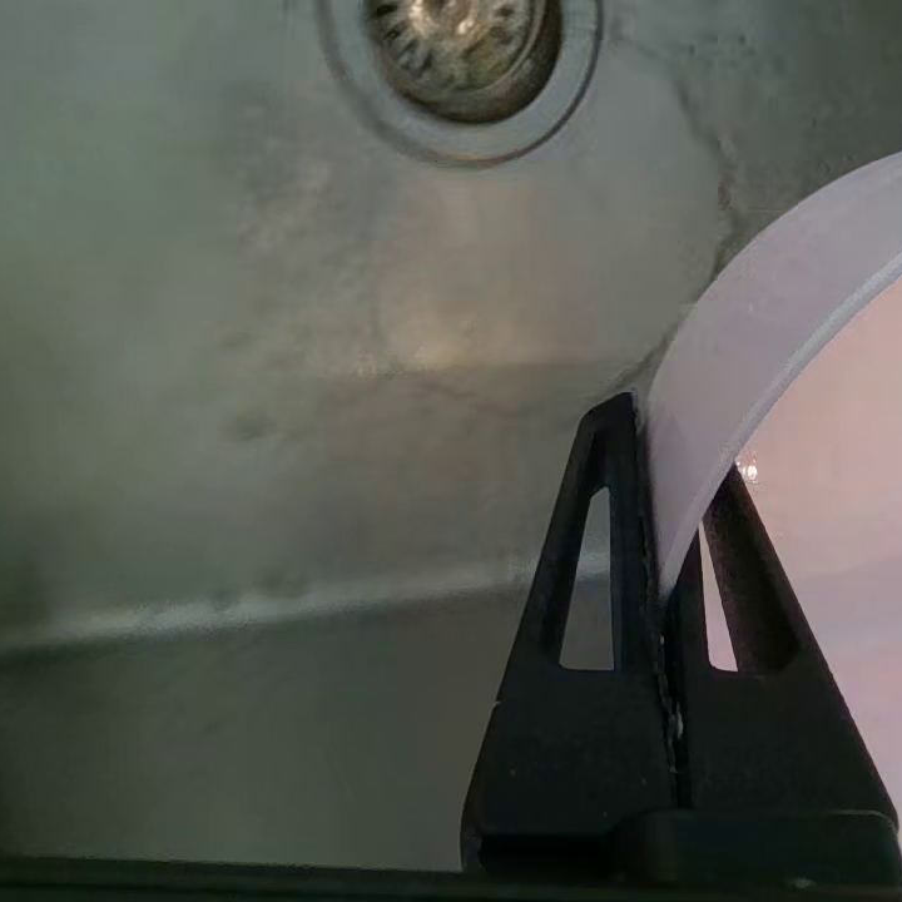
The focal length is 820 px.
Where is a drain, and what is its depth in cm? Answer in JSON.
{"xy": [465, 70], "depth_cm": 35.1}
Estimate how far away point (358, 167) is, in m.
0.351
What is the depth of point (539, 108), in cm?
36.8
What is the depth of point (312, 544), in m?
0.406
